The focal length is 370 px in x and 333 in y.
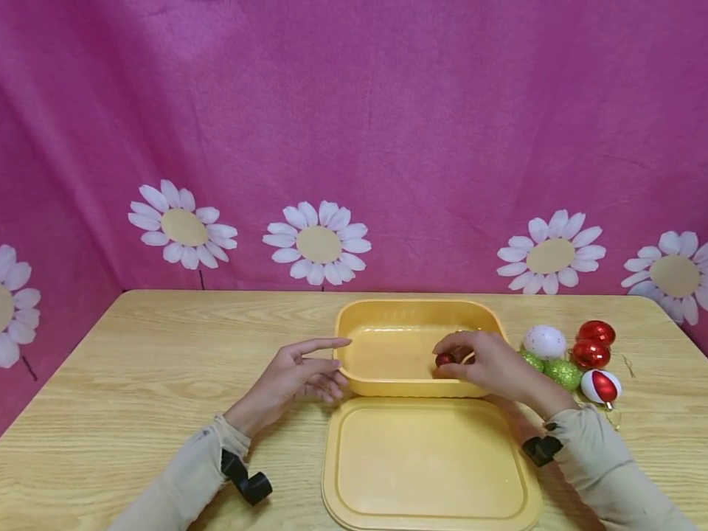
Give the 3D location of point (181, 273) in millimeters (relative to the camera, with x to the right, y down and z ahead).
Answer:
(-322, 17, 688)

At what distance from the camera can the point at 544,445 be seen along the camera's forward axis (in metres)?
0.39

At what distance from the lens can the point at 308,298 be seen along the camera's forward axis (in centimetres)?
68.8

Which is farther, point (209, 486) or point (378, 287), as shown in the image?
point (378, 287)

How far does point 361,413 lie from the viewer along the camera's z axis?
491 mm

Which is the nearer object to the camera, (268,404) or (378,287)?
(268,404)

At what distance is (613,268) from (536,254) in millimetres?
145

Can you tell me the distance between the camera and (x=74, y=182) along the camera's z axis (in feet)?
1.86

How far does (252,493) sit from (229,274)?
408 mm

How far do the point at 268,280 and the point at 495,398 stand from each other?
1.416 feet

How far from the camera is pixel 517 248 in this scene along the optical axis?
616 mm

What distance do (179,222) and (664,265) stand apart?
82.9 centimetres

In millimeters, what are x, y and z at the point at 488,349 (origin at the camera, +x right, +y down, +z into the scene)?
(160, 111, 441)

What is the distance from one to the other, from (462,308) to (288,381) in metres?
0.31

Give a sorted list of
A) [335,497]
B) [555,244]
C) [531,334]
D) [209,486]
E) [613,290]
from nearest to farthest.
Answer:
[209,486] < [335,497] < [531,334] < [555,244] < [613,290]

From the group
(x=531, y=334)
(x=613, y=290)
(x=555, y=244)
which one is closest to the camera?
(x=531, y=334)

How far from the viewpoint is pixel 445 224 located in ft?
1.98

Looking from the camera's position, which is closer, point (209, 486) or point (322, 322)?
point (209, 486)

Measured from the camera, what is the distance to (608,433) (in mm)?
355

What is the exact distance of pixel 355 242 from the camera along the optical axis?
24.70 inches

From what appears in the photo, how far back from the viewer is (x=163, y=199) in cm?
59.2

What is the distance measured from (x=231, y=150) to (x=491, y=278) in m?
0.49

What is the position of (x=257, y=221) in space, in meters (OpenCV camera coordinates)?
(-0.158, -0.080, 0.601)
